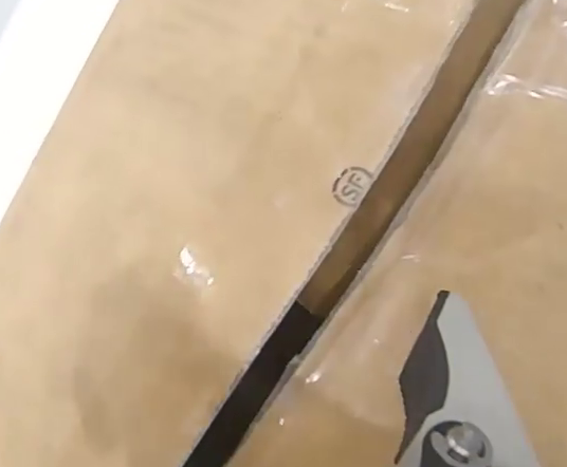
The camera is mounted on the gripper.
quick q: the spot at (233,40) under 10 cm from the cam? nope
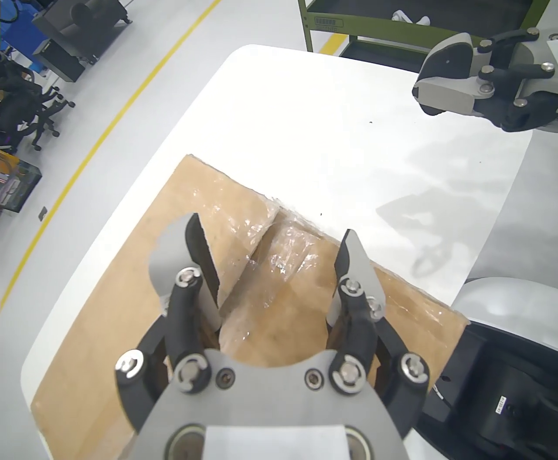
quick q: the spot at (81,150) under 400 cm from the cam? yep
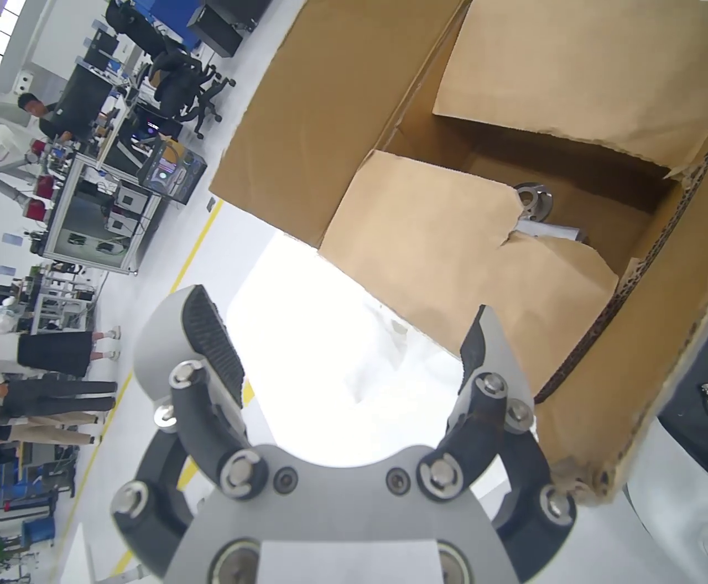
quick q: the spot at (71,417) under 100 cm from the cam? nope
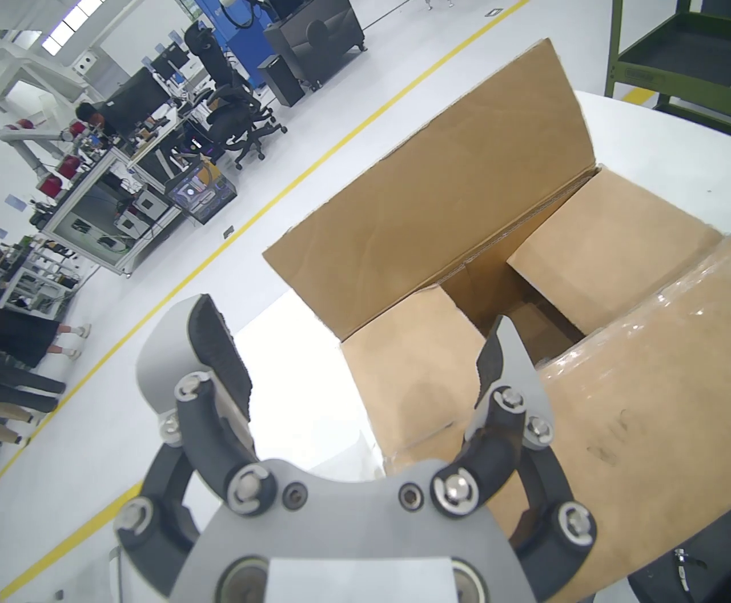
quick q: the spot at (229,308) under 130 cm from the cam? nope
